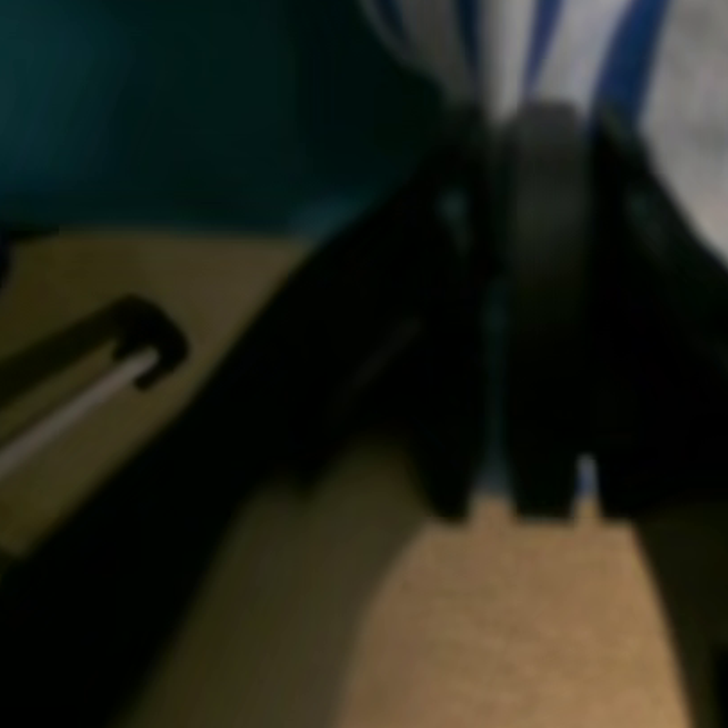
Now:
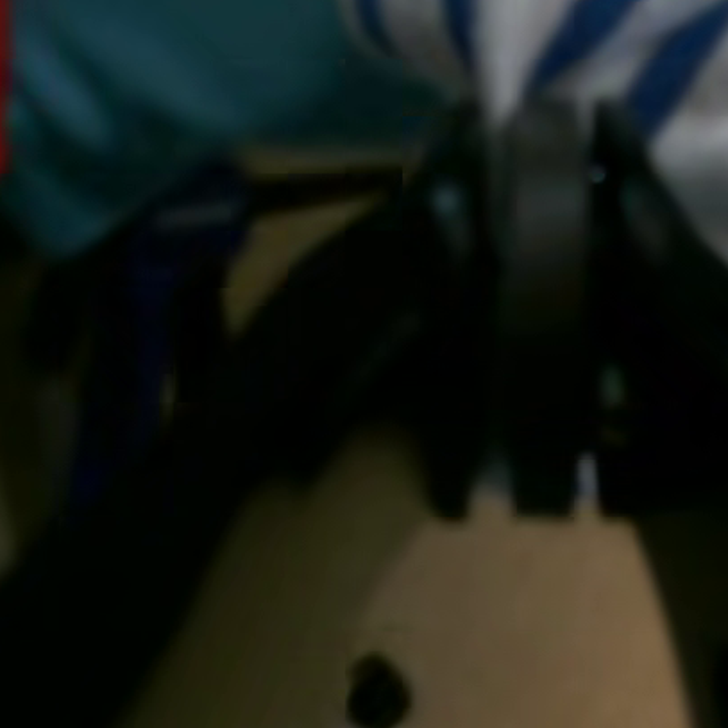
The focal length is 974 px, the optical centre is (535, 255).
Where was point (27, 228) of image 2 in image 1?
out of view
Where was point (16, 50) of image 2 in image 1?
out of view
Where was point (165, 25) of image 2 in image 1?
out of view
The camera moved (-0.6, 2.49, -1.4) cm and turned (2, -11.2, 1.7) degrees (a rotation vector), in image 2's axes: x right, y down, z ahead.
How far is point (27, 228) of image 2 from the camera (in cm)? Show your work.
In image 1: out of view, so can't triangulate
Depth by eye ≈ 23.6 cm
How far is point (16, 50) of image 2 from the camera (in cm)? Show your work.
In image 1: out of view, so can't triangulate
Depth by eye ≈ 21.4 cm
